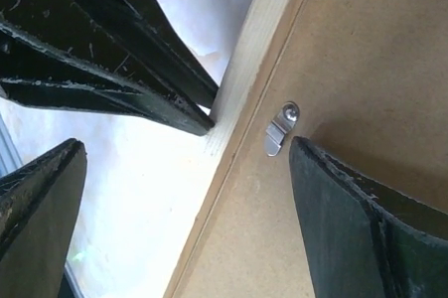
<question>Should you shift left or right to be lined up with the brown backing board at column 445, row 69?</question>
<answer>right</answer>
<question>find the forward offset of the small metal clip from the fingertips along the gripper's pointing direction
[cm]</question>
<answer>1.1 centimeters</answer>
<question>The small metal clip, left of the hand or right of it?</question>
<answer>right</answer>
